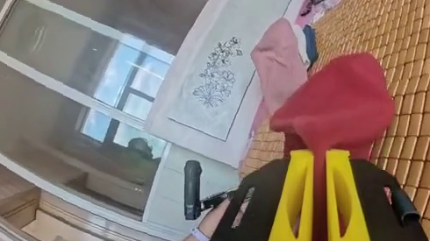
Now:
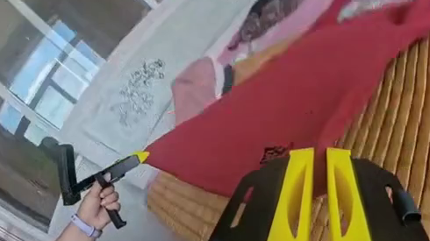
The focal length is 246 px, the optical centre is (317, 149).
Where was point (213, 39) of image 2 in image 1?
[284, 7]
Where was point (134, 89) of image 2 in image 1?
[214, 70]
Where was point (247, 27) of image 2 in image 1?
out of view
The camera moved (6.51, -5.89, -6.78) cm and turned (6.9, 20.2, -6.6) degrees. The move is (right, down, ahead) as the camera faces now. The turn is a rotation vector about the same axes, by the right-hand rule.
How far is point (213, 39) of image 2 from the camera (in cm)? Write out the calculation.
In image 1: (284, 7)
Lens distortion: too large to triangulate
Depth by eye ~ 137.7 cm
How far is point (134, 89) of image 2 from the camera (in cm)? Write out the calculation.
In image 1: (214, 70)
Lens distortion: too large to triangulate
Depth by eye ~ 107.4 cm
